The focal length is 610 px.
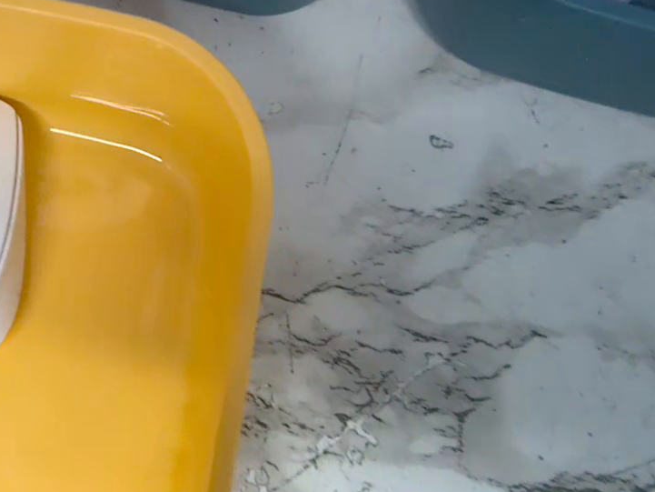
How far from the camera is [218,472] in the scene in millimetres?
157

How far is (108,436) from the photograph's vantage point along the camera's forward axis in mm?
207

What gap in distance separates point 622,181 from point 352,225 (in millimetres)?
104

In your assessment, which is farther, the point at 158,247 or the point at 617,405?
the point at 617,405

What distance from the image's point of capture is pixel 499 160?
0.27 m

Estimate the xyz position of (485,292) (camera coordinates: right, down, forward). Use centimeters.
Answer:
(5.3, 1.5, 25.3)

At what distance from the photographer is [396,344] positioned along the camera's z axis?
0.790 feet

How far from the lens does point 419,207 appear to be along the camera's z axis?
0.834 ft

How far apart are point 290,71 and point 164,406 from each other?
13.3 cm

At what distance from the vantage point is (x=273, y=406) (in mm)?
226

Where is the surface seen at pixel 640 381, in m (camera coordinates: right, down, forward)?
(0.103, 0.044, 0.259)

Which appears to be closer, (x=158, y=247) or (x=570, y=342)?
(x=158, y=247)

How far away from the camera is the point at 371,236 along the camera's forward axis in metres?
0.25

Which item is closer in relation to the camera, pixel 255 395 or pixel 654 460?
pixel 255 395

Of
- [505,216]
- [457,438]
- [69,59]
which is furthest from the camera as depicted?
[505,216]

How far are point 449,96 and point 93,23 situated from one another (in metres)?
0.15

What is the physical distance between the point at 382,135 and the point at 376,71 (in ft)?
0.08

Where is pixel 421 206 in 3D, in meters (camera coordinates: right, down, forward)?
(0.032, -0.014, 0.255)

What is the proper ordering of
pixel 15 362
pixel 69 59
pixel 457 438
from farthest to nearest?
pixel 457 438 → pixel 15 362 → pixel 69 59

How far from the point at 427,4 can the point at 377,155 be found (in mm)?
56

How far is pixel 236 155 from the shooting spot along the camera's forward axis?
18.2cm

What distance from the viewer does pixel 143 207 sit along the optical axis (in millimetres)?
223

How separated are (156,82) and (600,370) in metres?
0.18
